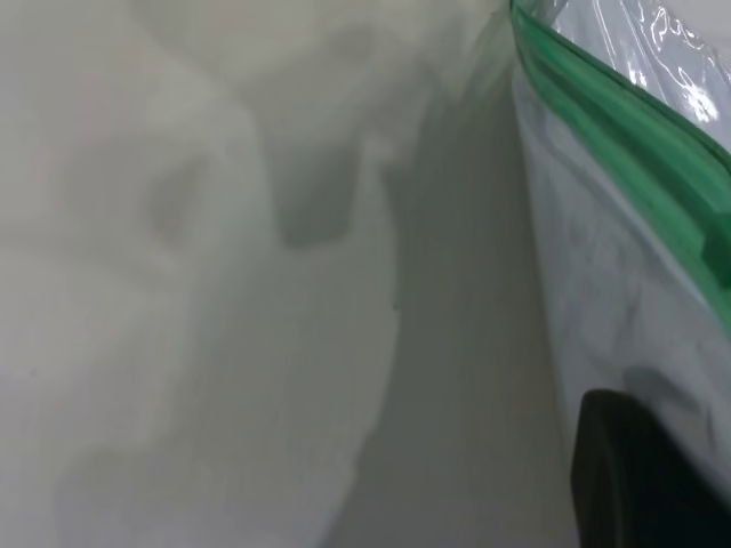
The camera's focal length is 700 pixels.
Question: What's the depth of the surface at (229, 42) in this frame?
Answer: approx. 24.1 cm

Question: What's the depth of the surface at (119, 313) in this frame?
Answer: approx. 18.3 cm

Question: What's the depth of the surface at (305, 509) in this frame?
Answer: approx. 17.5 cm

